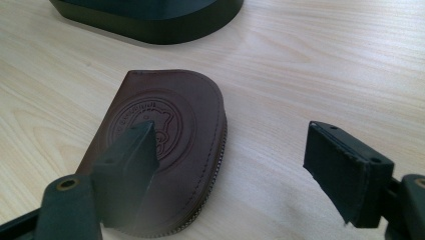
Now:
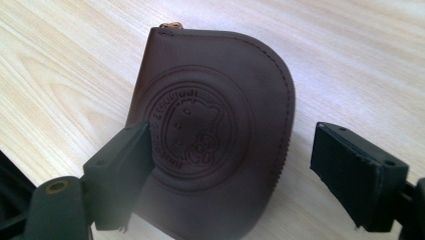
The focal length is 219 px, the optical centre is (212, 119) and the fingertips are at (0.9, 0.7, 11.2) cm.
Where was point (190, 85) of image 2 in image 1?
[151, 99]
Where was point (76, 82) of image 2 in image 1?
[58, 124]
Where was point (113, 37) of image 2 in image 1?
[98, 92]
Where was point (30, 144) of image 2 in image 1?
out of view
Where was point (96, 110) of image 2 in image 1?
[69, 143]
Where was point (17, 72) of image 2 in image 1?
[5, 121]
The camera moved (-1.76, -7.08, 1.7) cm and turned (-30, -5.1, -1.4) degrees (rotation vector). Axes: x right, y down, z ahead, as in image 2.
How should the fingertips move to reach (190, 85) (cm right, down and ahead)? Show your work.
In image 1: (151, 99)
Lens distortion: small
With the camera's turn undone = (151, 99) rotated by (30, 5.1, 1.4) degrees = (163, -35)
Parallax in y = -35 - 85 = -120 px
Pixels from centre = -35 - 119 = -154 px
Depth = (focal length * move down - pixels from centre * move ahead) / parallax = (219 * (-7.08) - (-154) * 1.7) / (-120) = (-1550.52 - (-261.8)) / (-120) = -1288.72 / (-120) = 10.7 cm
Right of the camera = (x - centre x) * depth / focal length = (190 - 212) * 10.7 / 219 = -1.1 cm
Down from the camera = (y - centre y) * depth / focal length = (85 - 119) * 10.7 / 219 = -1.7 cm
From the fingertips = (right, down, depth) - fingertips = (-1.1, -1.7, 10.7) - (0.9, 0.7, 11.2) = (-2.0, -2.4, -0.5) cm
If I closed now, would that point be between the fingertips? no
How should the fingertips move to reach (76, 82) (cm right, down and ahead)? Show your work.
In image 1: (58, 124)
Lens distortion: small
With the camera's turn undone = (58, 124) rotated by (30, 5.1, 1.4) degrees = (68, -1)
Parallax in y = -1 - 82 = -83 px
Pixels from centre = -1 - 119 = -120 px
Depth = (focal length * move down - pixels from centre * move ahead) / parallax = (219 * (-7.08) - (-120) * 1.7) / (-83) = (-1550.52 - (-204)) / (-83) = -1346.52 / (-83) = 16.2 cm
Right of the camera = (x - centre x) * depth / focal length = (76 - 212) * 16.2 / 219 = -10.1 cm
Down from the camera = (y - centre y) * depth / focal length = (82 - 119) * 16.2 / 219 = -2.7 cm
From the fingertips = (right, down, depth) - fingertips = (-10.1, -2.7, 16.2) - (0.9, 0.7, 11.2) = (-11.0, -3.4, 5.0) cm
If I closed now, would that point be between the fingertips? no
